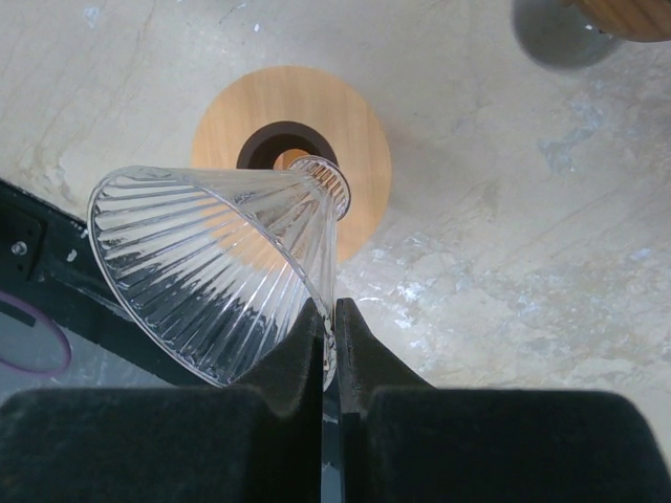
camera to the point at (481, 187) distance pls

Approx. 387mm

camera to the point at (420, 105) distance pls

Approx. 379mm

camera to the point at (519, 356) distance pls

Approx. 414mm

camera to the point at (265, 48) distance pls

Approx. 387mm

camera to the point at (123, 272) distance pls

Approx. 156mm

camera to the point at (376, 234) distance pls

Approx. 408mm

